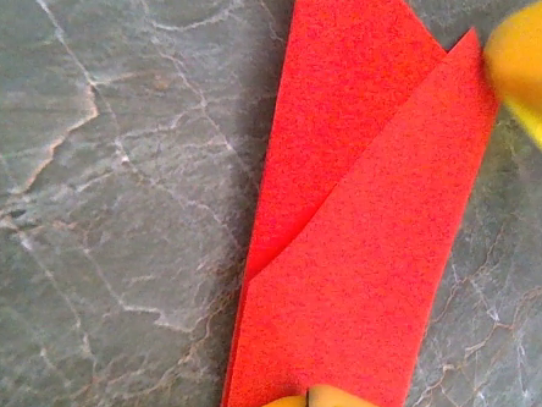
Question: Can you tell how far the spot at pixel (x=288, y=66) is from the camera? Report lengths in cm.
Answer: That's 9.3 centimeters.

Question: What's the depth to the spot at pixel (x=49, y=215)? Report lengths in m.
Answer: The spot at pixel (x=49, y=215) sits about 0.071 meters away.

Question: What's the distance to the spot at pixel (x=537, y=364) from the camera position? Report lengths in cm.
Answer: Maybe 14.5 centimeters.

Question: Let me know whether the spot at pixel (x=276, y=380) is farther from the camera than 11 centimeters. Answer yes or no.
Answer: No

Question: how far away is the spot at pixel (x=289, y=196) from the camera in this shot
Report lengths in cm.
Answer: Maybe 9.2 centimeters.

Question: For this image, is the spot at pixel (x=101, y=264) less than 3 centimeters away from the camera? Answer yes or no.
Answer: No

